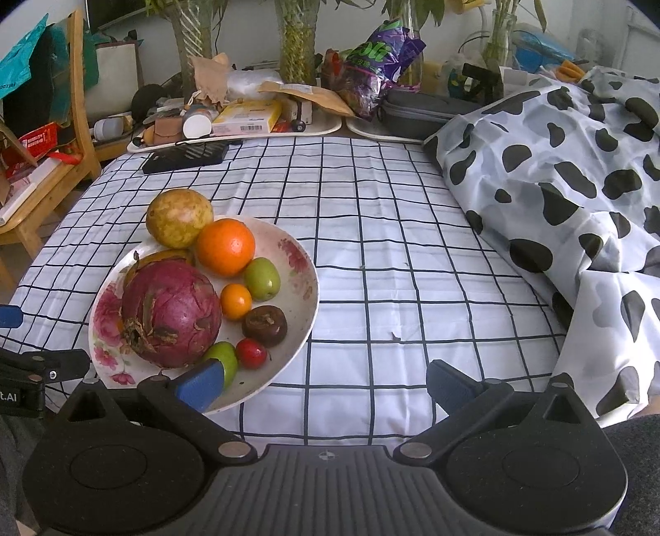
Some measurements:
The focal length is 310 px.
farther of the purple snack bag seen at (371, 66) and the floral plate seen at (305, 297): the purple snack bag
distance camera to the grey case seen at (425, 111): 16.3 inches
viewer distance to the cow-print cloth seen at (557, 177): 11.4 inches
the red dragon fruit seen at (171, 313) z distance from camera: 6.7 inches
